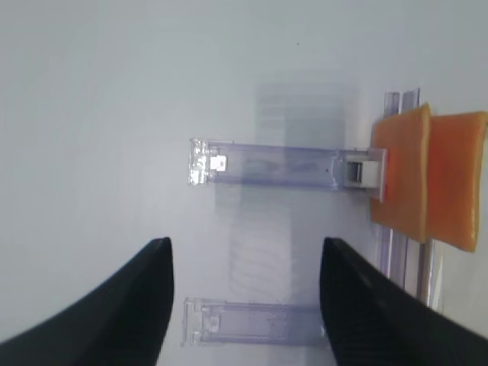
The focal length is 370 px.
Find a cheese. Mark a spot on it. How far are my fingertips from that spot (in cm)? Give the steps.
Where the fingertips would meet: at (248, 252), depth ≈ 12.1 cm
Cheese: at (416, 174), depth ≈ 23.2 cm
Forward = object depth − fingertip depth = 23.2 − 12.1 = 11.1 cm
Right of the fingertips ≈ 10.5 cm
Down from the fingertips ≈ -2.3 cm
Total distance = √(forward² + right² + down²) = √(11.1² + 10.5² + (-2.3)²) = 15.5 cm
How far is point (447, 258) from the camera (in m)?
0.330
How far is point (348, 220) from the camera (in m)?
0.326
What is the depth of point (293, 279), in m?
0.328
